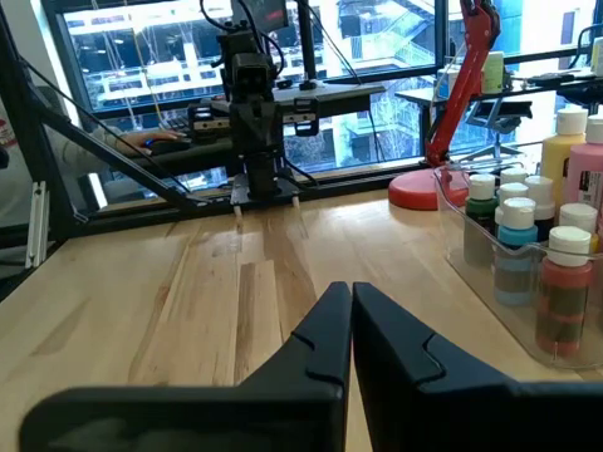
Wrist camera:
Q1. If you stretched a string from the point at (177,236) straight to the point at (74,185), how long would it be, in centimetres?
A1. 25.4

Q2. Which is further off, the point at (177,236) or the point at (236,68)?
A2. point at (177,236)

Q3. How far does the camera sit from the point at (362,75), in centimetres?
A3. 357.8

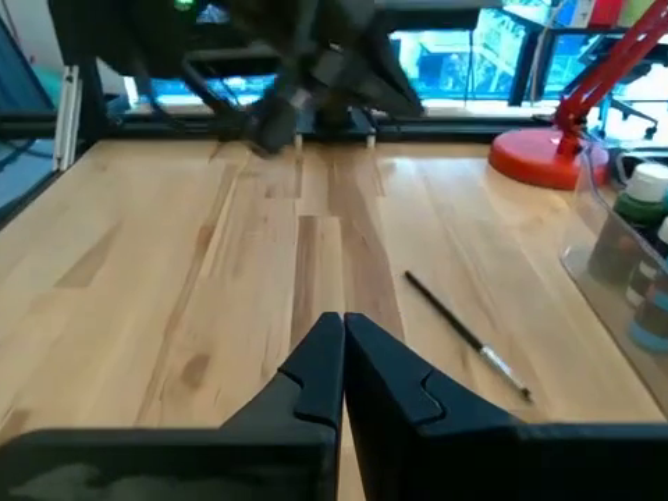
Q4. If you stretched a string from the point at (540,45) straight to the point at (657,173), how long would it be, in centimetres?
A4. 221.6

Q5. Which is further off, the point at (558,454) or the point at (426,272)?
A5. point at (426,272)

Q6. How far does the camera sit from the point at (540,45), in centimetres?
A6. 223.8

